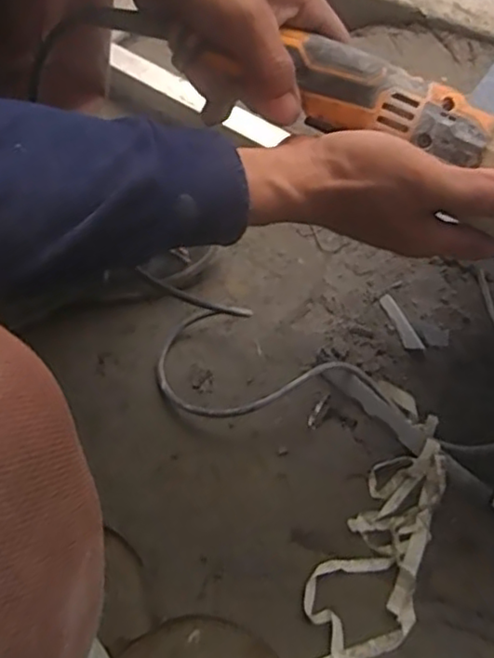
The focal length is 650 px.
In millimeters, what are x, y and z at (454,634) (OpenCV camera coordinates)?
(167, 245, 537)

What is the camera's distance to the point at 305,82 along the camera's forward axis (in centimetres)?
37.6

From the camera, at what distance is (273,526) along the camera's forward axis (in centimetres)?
56.6

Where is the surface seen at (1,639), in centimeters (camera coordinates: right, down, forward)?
(-4.4, 5.6, 11.9)

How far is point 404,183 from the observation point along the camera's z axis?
1.128 feet

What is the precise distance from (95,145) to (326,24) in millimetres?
158

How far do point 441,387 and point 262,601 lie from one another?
27.4 centimetres

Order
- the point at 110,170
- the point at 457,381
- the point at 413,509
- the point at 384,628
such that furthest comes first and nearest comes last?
the point at 457,381 → the point at 413,509 → the point at 384,628 → the point at 110,170

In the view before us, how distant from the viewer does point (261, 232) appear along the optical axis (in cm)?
75.8

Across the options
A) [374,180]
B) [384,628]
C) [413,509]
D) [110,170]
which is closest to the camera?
[110,170]

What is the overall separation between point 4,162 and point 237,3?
0.150 m

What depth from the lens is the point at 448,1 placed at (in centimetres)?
100.9

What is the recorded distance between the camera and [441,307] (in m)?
0.716

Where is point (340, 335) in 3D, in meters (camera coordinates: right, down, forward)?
(0.097, 0.006, 0.681)

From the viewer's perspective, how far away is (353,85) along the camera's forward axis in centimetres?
37.5

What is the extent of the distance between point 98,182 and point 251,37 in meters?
0.119

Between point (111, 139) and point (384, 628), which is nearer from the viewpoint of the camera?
point (111, 139)

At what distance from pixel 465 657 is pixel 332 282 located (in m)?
0.380

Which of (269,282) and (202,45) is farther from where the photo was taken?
(269,282)

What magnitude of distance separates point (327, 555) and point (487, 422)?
8.07 inches

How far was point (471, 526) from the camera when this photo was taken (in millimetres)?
582

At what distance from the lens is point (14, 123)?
0.306m

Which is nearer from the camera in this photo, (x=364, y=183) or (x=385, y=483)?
(x=364, y=183)
